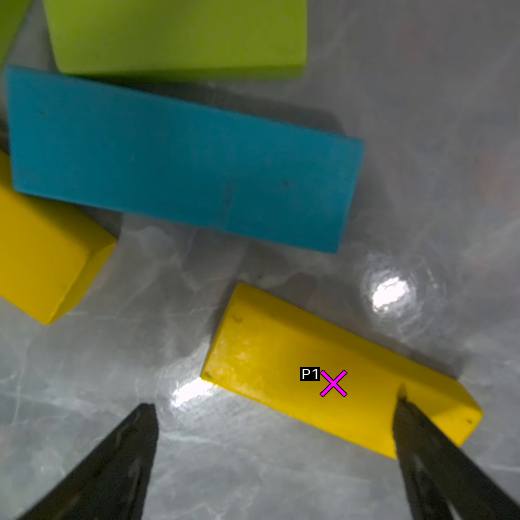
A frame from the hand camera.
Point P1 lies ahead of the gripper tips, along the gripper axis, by 0.2 in.
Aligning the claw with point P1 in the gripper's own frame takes 0.9 in right and 0.4 in up.
